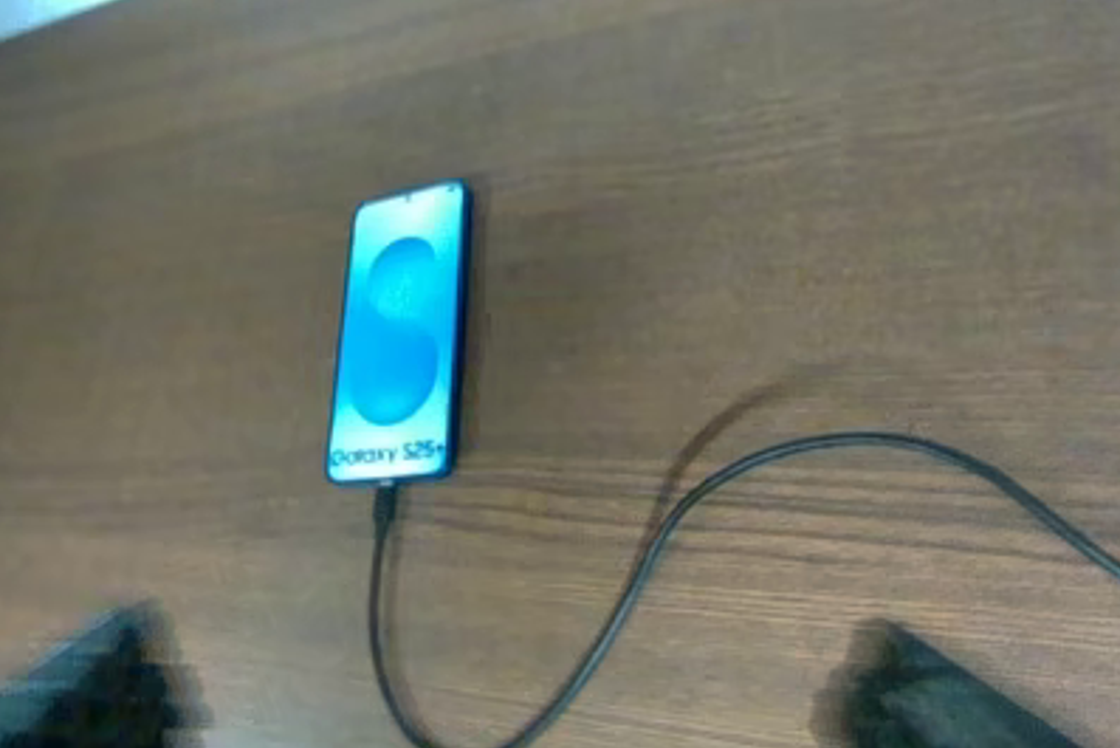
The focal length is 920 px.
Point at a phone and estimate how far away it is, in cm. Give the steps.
Position in the image: (407, 238)
Endpoints: (388, 477), (414, 190)
Apparent size = sqrt((414 - 388)**2 + (477 - 190)**2) = 288 px
Actual size ~ 15.6 cm
Distance from the camera = focal length * actual size / apparent size = 920 * 15.6 / 288 = 49.8 cm
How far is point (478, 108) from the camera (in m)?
0.515
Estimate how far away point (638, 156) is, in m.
0.454
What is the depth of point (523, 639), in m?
0.395
